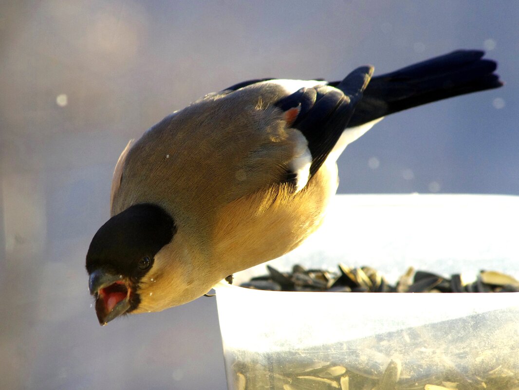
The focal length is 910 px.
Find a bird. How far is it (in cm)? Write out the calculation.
Position in the image: (244, 177)
Opposite edges: (88, 274), (474, 49)
Span in pixels = √((474 − 88)² + (274 − 49)²) = 447 px
Physical span ≈ 14.5 cm
Distance = focal length × physical span ÷ span in pixels = 910 × 14.5 ÷ 447 = 29.5 cm
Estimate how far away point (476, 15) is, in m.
0.417
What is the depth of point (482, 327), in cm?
24.0
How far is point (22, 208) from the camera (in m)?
0.381
